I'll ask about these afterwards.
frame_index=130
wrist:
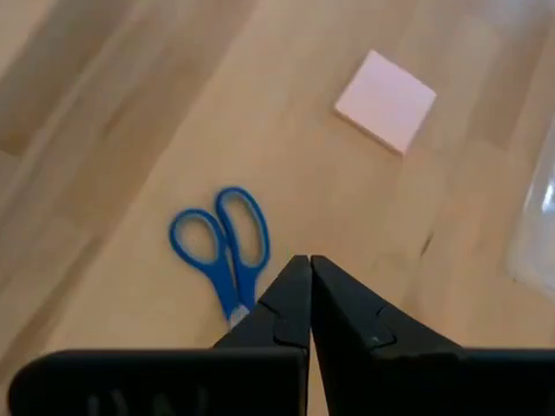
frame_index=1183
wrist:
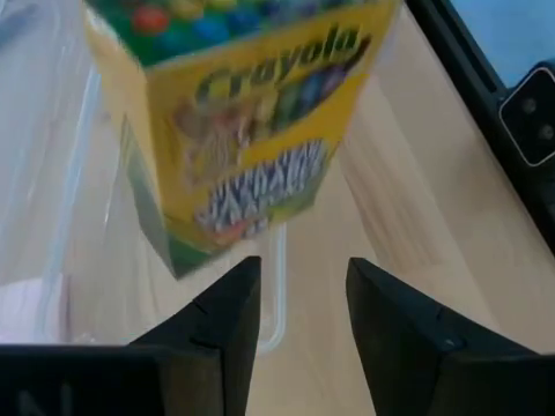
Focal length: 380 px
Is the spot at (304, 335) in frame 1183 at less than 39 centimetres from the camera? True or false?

True.

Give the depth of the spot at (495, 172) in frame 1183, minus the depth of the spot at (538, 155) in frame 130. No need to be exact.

-14 centimetres.

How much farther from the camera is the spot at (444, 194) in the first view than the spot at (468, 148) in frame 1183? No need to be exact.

10 centimetres.

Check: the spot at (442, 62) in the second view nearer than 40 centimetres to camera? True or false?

True.

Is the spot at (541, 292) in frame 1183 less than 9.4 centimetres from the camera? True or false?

False.

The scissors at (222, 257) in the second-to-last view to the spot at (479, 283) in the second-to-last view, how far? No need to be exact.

23 centimetres.

